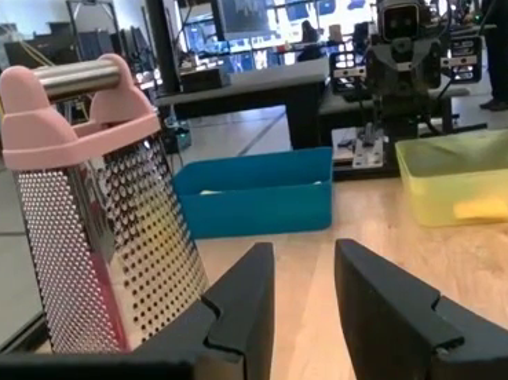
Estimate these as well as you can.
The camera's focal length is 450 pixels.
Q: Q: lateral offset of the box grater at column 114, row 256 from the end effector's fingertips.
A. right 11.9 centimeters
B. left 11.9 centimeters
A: B
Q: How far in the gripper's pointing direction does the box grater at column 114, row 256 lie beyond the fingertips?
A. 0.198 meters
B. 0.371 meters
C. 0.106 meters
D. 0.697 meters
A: A
